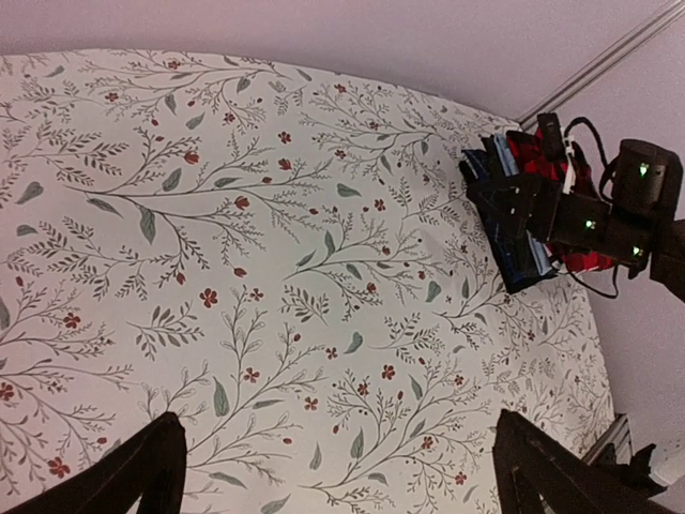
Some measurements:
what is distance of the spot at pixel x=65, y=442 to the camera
0.210 m.
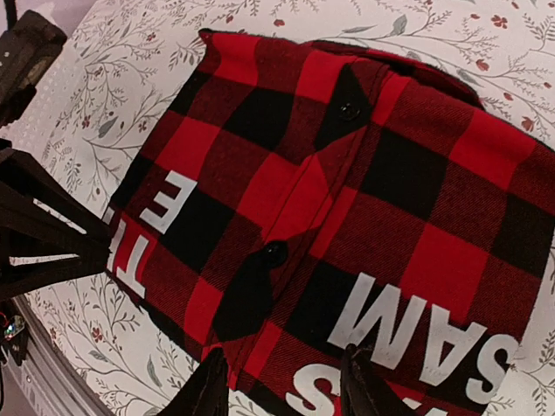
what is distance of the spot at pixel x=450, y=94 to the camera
0.151 m.
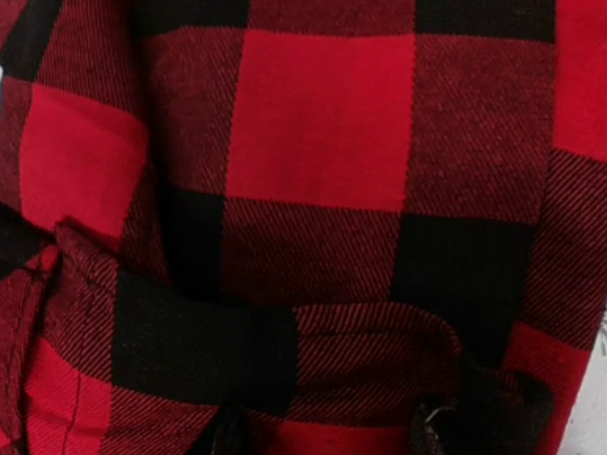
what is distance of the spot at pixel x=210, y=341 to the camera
0.087 m.
